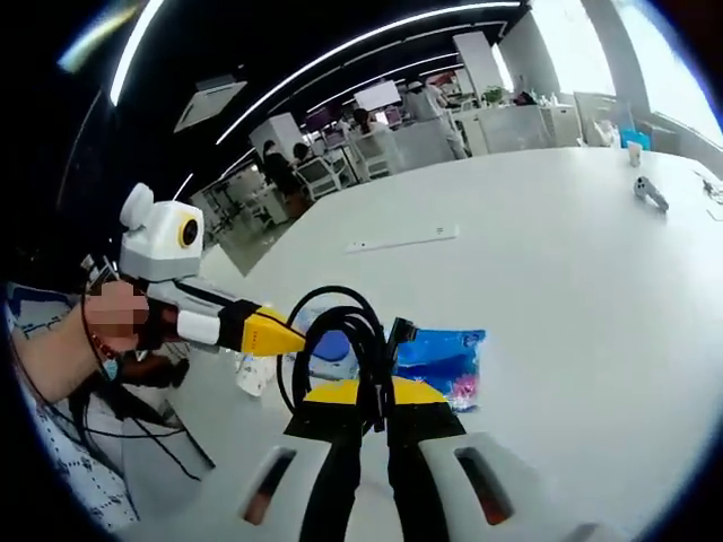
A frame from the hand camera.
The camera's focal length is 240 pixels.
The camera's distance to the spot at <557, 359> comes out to 20.7 centimetres.
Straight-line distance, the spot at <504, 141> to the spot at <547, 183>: 88.9 centimetres.
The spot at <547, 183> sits 49.2 centimetres from the camera.
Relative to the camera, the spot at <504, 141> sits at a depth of 111.2 centimetres.
